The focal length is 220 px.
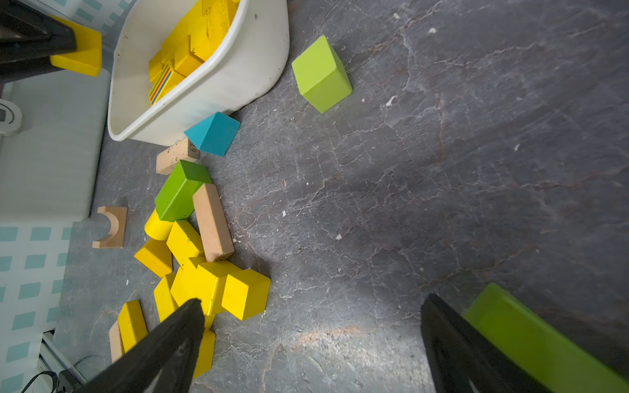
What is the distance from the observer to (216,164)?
0.248 metres

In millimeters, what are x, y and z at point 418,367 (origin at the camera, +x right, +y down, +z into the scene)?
(62, 93, 123)

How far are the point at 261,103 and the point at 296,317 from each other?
0.183 meters

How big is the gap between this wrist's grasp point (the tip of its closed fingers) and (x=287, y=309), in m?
0.089

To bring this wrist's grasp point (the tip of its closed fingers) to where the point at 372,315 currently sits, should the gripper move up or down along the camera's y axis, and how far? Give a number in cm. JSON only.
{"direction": "down", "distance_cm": 2.3}

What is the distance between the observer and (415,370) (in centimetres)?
12.4

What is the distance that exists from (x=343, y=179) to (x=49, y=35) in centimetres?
23.8

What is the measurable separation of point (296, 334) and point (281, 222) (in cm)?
8.1

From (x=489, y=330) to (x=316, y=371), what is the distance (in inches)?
4.52

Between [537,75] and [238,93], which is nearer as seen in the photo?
[537,75]

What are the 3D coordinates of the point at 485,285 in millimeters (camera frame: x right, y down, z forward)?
(90, 46, 113)

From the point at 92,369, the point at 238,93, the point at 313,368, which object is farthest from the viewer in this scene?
the point at 92,369

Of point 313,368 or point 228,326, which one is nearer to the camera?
point 313,368

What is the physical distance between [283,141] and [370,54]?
0.095 meters

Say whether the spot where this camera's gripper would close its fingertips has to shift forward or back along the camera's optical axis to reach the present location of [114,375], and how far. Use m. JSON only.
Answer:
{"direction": "back", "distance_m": 0.035}

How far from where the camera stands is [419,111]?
14.2 centimetres

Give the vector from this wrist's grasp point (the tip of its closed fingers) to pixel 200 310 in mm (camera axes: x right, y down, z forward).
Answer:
(-47, -2, 0)

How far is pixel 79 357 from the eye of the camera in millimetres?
384

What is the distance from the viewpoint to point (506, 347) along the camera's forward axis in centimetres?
8.5

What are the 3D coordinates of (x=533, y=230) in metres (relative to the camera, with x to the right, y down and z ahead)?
(0.109, 0.019, 0.107)

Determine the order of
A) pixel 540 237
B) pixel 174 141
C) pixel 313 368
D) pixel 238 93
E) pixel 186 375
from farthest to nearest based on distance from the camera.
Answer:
pixel 174 141 > pixel 238 93 > pixel 313 368 > pixel 540 237 > pixel 186 375

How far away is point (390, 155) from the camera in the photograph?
0.148 metres

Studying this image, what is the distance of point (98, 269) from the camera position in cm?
39.1

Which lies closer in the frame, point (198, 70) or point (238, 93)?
point (198, 70)

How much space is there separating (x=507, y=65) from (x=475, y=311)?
0.400ft

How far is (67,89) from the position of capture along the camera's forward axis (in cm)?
42.5

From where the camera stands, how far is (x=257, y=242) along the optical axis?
19.9cm
